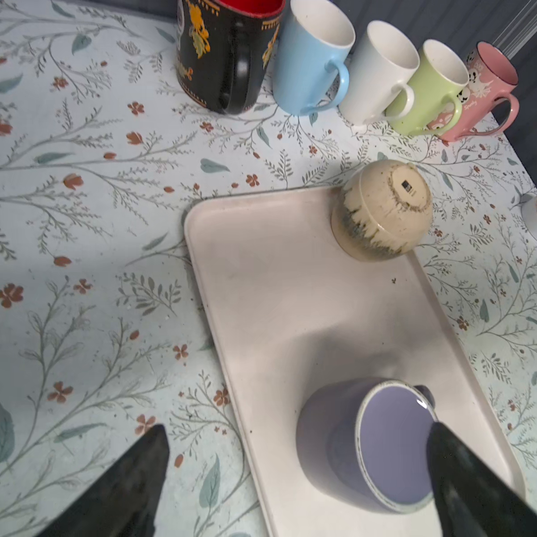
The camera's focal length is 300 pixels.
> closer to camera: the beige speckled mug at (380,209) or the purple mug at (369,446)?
The purple mug
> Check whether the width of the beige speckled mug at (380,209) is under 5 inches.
Yes
